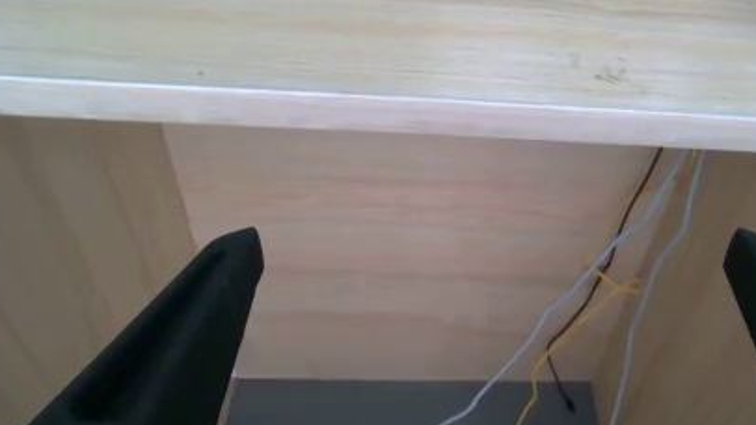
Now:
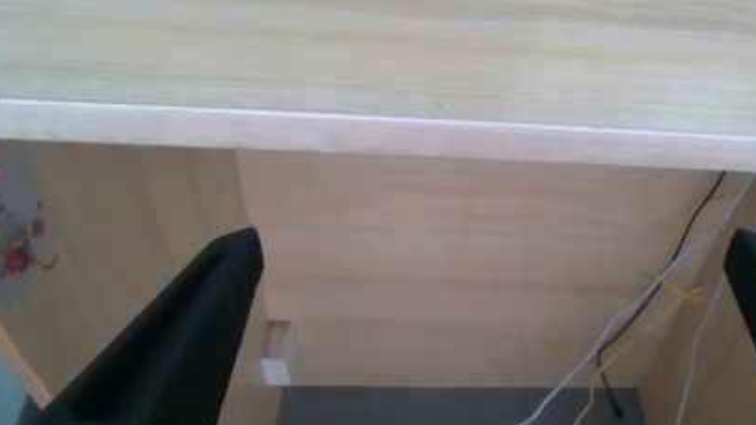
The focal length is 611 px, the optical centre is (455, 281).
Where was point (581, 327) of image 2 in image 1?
[526, 319]
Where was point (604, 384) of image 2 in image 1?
[553, 378]
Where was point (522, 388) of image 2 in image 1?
[472, 381]
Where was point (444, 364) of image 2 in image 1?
[392, 357]
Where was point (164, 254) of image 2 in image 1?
[66, 239]
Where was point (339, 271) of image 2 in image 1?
[278, 262]
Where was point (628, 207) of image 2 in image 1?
[560, 198]
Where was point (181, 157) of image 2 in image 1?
[88, 144]
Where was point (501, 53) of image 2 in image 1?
[297, 26]
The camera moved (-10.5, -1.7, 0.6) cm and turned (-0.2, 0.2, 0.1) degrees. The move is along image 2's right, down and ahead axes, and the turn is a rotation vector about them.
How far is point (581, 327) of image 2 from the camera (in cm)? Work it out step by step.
Match in image 1: (526, 319)
Lens distortion: small
Corrected for the turn = (526, 319) rotated by (0.2, -0.2, -0.1) degrees = (524, 317)
Parallax in x = 524 - 581 = -57 px
Pixels from centre = 524 - 455 = 69 px
Depth = (focal length * move right - pixels from centre * move ahead) / parallax = (611 * (-10.5) - 69 * 0.6) / (-57) = (-6415.5 - 41.4) / (-57) = -6456.9 / (-57) = 113.3 cm
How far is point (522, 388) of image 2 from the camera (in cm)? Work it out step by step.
Match in image 1: (472, 381)
Lens distortion: small
Corrected for the turn = (472, 381) rotated by (0.2, -0.2, -0.1) degrees = (470, 379)
Parallax in x = 470 - 522 = -52 px
Pixels from centre = 470 - 455 = 15 px
Depth = (focal length * move right - pixels from centre * move ahead) / parallax = (611 * (-10.5) - 15 * 0.6) / (-52) = (-6415.5 - 9) / (-52) = -6424.5 / (-52) = 123.5 cm
